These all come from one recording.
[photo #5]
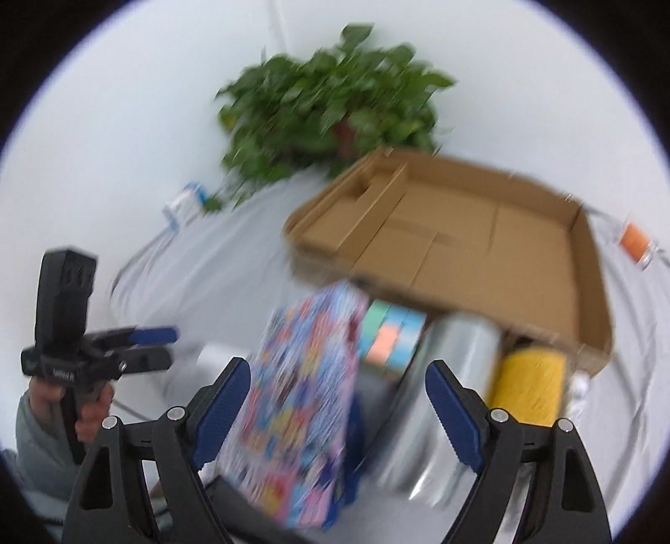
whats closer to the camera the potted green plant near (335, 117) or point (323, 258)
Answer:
Point (323, 258)
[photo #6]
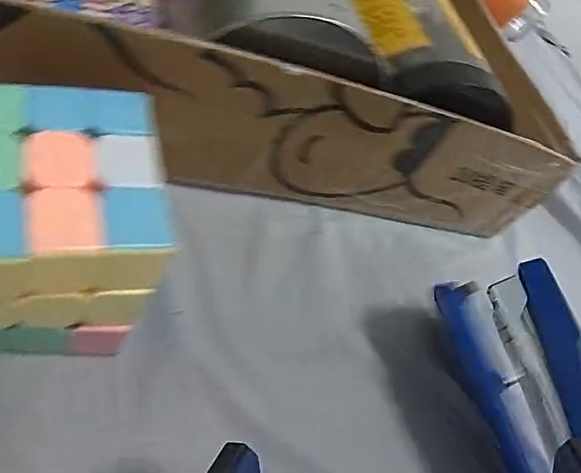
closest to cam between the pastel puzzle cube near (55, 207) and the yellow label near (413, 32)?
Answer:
The pastel puzzle cube
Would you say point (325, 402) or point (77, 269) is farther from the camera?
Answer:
Point (325, 402)
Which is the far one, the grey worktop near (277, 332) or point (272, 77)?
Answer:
The grey worktop near (277, 332)
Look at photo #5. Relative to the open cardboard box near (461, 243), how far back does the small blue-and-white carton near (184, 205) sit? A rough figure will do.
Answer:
Around 181 mm
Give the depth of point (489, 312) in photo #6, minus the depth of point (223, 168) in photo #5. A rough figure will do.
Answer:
-452 mm
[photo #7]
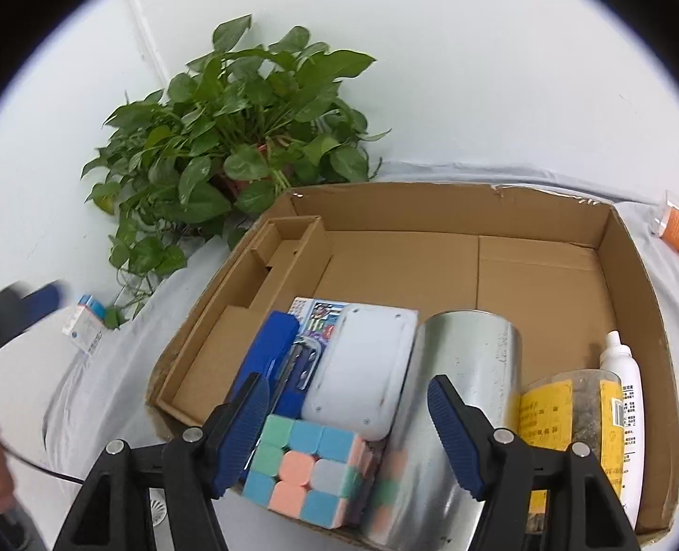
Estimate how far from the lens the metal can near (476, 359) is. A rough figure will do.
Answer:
Around 147 mm
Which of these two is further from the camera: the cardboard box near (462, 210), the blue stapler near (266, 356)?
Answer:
The cardboard box
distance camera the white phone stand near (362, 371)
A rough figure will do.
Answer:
Around 194 mm
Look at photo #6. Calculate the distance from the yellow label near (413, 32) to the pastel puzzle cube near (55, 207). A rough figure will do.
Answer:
Around 170 mm
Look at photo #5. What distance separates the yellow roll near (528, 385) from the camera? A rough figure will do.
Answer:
Around 146 mm
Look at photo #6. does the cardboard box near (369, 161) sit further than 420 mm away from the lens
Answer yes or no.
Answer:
No
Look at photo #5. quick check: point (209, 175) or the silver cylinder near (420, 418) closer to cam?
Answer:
The silver cylinder near (420, 418)
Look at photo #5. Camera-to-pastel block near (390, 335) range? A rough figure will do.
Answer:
Around 226 mm
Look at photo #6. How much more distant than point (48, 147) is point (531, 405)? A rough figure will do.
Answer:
Around 51 mm
